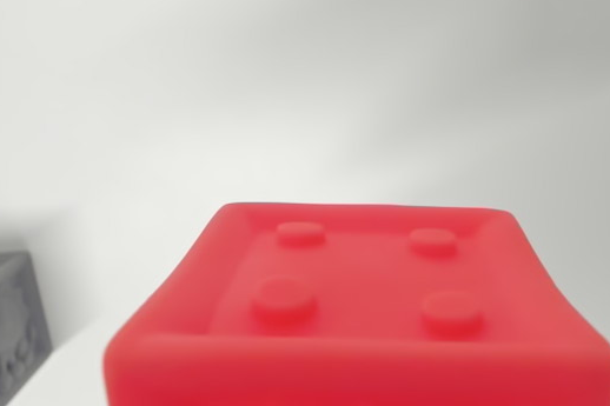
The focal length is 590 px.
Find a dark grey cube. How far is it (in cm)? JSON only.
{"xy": [15, 332], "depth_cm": 25.8}
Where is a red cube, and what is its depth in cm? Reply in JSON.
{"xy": [325, 348], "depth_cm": 6.6}
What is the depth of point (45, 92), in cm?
25.2
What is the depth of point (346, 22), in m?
0.243
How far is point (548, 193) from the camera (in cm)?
26.5
